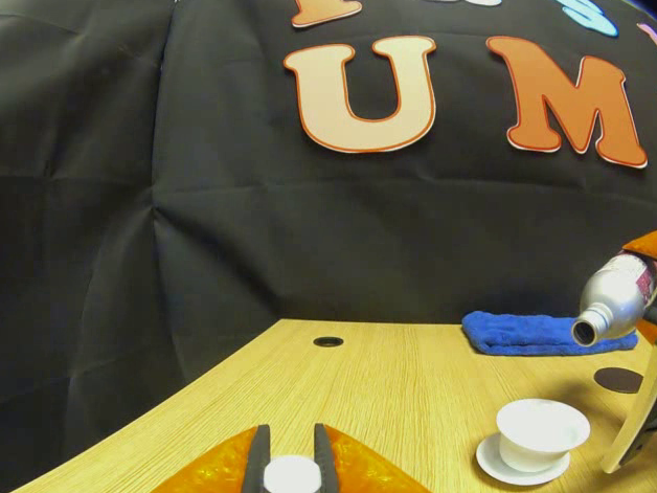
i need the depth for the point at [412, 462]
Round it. 23 centimeters
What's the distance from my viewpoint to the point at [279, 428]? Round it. 28 centimeters
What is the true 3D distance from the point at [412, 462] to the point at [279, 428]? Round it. 14 centimeters
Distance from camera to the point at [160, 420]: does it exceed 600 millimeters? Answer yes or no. No
